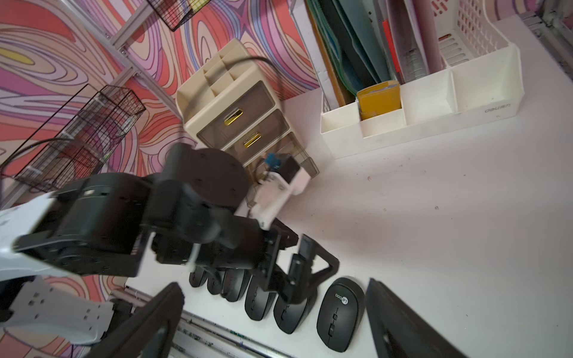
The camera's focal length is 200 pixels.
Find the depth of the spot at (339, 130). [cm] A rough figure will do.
45
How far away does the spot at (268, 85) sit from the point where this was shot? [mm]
444
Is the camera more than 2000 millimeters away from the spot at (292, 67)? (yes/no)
no
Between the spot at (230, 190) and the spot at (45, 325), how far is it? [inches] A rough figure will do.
18
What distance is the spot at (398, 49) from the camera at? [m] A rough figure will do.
0.37
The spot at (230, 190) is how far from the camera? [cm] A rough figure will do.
17
